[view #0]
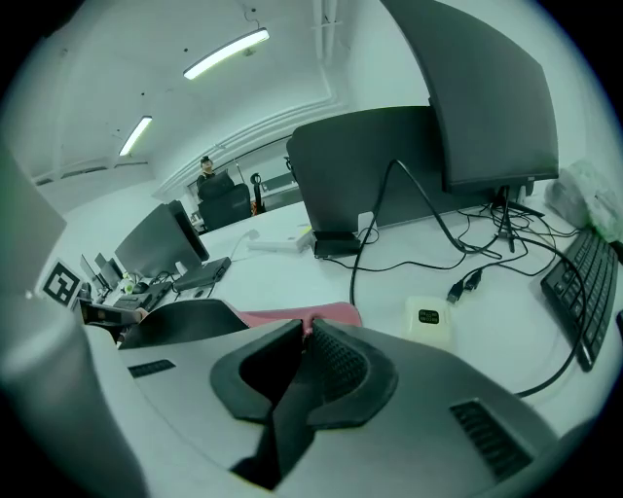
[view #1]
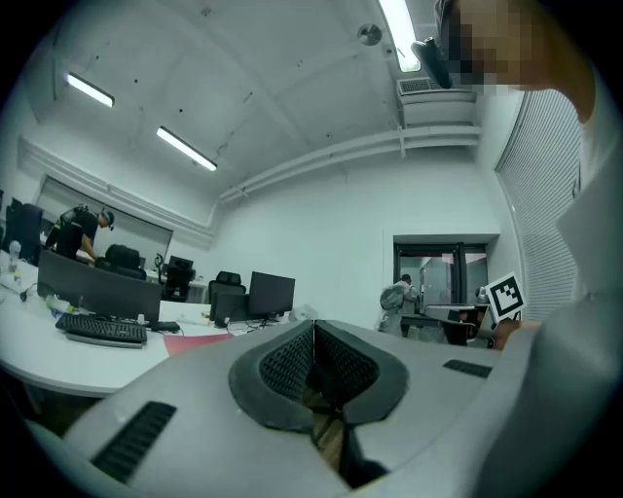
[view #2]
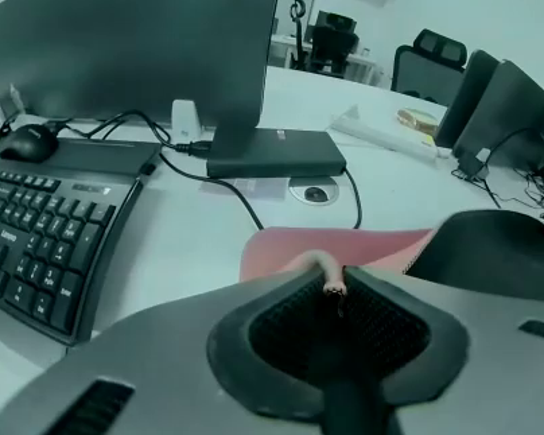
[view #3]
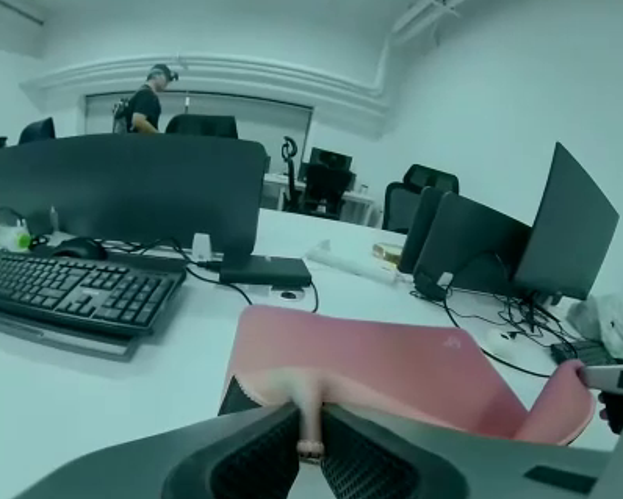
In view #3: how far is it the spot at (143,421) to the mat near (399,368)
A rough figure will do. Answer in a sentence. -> As the crow flies, the spot at (143,421) to the mat near (399,368) is 13in.
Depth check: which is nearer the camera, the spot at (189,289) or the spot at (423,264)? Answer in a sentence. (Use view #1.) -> Depth-wise, of the spot at (189,289) and the spot at (423,264), the nearer is the spot at (423,264).
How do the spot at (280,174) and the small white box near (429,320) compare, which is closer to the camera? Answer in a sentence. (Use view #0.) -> Of the spot at (280,174) and the small white box near (429,320), the lower depth value goes to the small white box near (429,320).
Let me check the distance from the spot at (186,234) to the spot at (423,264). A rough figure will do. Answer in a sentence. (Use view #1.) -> The Euclidean distance from the spot at (186,234) to the spot at (423,264) measures 186in.
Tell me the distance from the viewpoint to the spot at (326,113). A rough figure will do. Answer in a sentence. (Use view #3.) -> The range from the camera to the spot at (326,113) is 125in.
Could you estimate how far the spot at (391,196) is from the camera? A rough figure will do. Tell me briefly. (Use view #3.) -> The spot at (391,196) is at a depth of 59in.
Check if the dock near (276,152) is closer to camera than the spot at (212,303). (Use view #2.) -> No.
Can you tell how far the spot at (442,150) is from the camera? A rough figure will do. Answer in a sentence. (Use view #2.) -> Relative to the camera, the spot at (442,150) sits at a depth of 14in.
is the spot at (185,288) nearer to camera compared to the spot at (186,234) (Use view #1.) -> Yes.
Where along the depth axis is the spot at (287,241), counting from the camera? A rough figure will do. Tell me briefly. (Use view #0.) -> From the lens, the spot at (287,241) is about 14in away.
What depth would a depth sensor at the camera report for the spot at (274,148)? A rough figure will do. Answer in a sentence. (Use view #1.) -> As far as I can tell, the spot at (274,148) is 91in from the camera.
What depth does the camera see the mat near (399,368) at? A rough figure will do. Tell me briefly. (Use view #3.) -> The mat near (399,368) appears at a camera distance of 12in.
